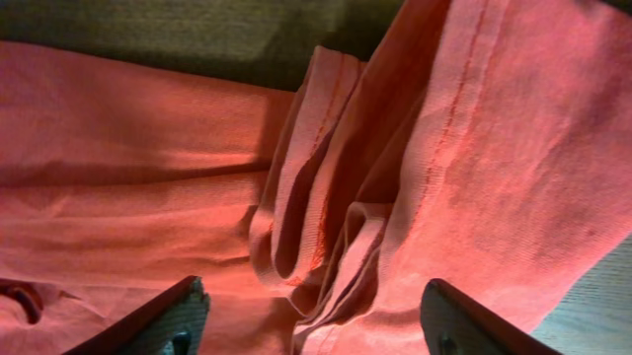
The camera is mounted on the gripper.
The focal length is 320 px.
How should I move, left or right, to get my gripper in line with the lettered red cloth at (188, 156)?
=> Left
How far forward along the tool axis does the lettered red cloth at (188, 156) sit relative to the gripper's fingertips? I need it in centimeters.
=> Approx. 3.2 centimeters
